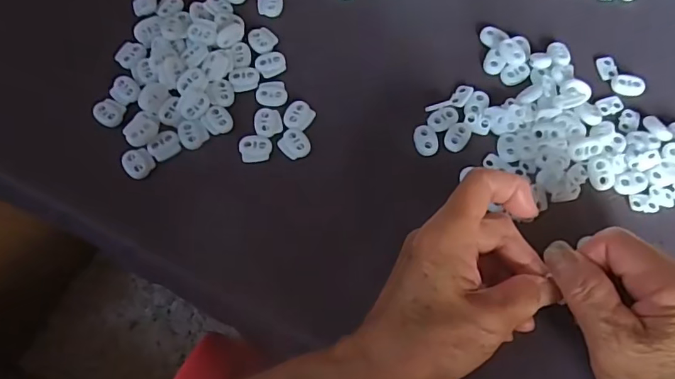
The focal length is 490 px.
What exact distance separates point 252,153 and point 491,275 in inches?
6.92

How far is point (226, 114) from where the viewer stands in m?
0.35

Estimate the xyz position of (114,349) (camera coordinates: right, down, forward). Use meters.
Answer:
(-0.345, 0.247, 0.740)

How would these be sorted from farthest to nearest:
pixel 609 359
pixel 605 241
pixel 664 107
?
pixel 664 107 → pixel 605 241 → pixel 609 359

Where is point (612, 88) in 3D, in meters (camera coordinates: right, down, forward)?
(0.199, -0.072, 0.359)

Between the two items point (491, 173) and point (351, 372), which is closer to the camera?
point (351, 372)

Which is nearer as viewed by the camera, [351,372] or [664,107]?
[351,372]

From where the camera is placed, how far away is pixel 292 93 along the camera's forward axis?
0.36 metres

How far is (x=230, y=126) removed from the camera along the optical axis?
1.140 ft

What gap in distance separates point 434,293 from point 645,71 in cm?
25.9

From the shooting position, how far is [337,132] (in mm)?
345

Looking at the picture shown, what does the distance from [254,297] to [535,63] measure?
259 millimetres

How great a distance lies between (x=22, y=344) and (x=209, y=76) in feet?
2.06

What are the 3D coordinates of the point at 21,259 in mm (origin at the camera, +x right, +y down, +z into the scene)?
(-479, 106, 731)

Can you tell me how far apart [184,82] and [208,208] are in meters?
0.09

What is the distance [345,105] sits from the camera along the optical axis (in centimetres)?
35.3

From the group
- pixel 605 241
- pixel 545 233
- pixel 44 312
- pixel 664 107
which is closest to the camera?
pixel 605 241

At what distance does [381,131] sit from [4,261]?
2.125 feet

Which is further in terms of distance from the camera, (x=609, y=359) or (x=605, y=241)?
(x=605, y=241)

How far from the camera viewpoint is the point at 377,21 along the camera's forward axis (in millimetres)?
384

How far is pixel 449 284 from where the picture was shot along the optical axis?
0.24 meters

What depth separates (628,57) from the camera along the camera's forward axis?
14.61 inches

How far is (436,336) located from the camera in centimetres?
23.2
